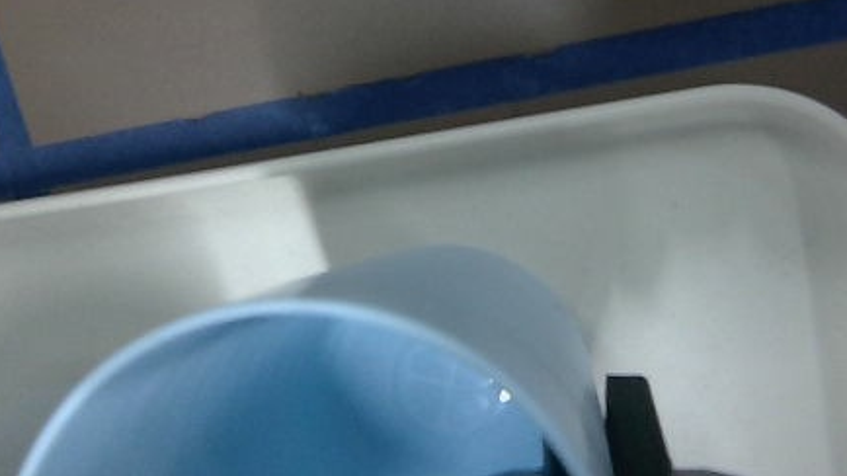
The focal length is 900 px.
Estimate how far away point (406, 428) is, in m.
0.186
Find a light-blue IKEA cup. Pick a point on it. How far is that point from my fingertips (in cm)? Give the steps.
Where the fingertips would meet: pixel (594, 431), depth ≈ 16.0 cm
Light-blue IKEA cup: pixel (416, 375), depth ≈ 19.0 cm
Ahead = object depth - fingertip depth = 19.0 - 16.0 = 3.0 cm
Right of the fingertips ≈ -3.5 cm
Down from the fingertips ≈ -0.1 cm
Total distance = √(ahead² + right² + down²) = √(3.0² + (-3.5)² + (-0.1)²) = 4.6 cm
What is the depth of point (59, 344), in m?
0.213
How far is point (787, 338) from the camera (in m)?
0.198
